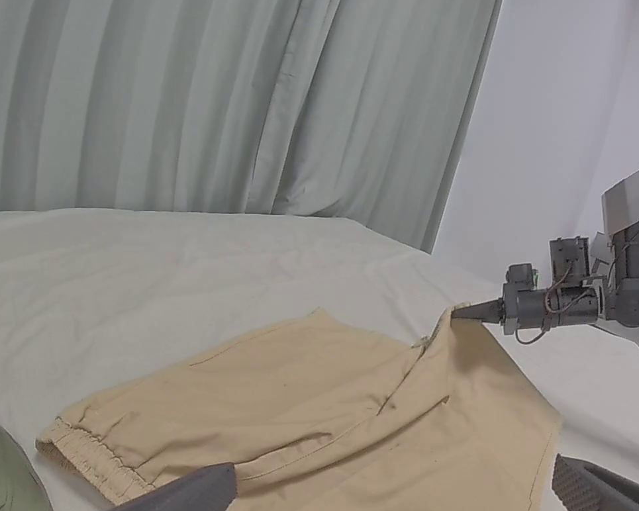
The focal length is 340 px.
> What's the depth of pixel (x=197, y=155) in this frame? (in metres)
about 1.23 m
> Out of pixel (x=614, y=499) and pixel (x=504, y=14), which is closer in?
pixel (x=614, y=499)
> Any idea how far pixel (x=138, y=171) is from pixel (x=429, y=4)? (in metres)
about 1.59 m
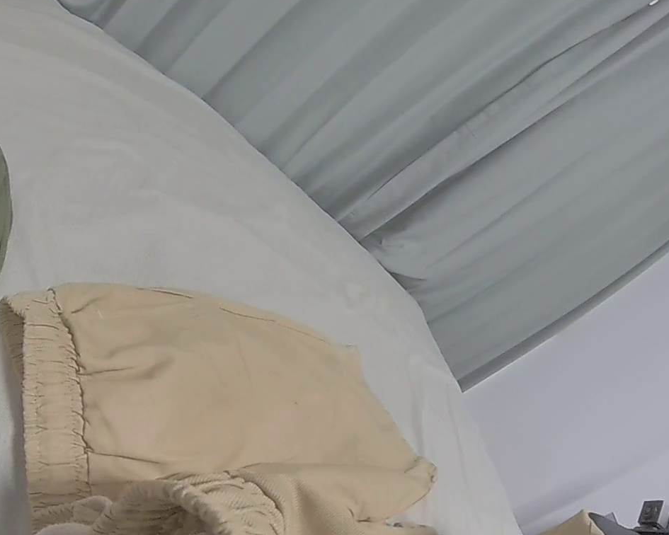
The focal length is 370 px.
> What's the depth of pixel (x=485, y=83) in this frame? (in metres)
about 1.23 m
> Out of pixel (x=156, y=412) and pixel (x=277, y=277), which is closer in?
pixel (x=156, y=412)
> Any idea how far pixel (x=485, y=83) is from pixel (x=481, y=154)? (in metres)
about 0.25 m
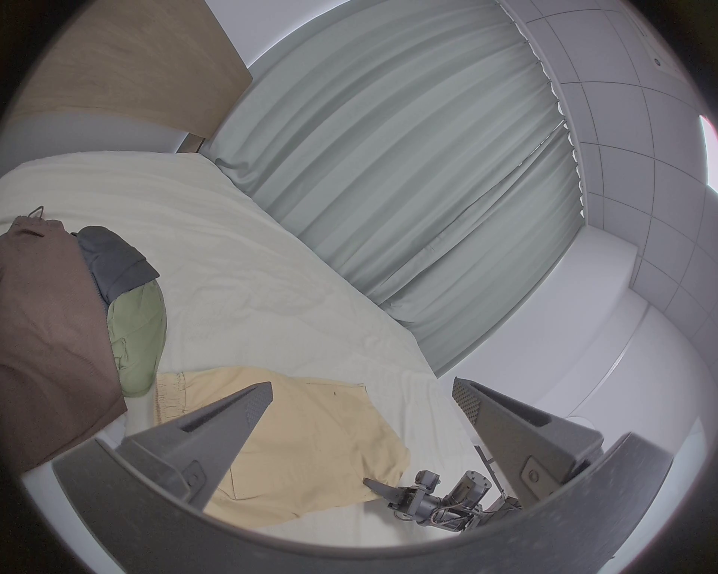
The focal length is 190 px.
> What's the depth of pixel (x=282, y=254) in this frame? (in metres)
about 0.75 m
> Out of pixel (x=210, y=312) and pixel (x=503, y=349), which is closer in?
pixel (x=210, y=312)
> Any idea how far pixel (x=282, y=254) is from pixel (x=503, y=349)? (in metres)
about 2.19 m
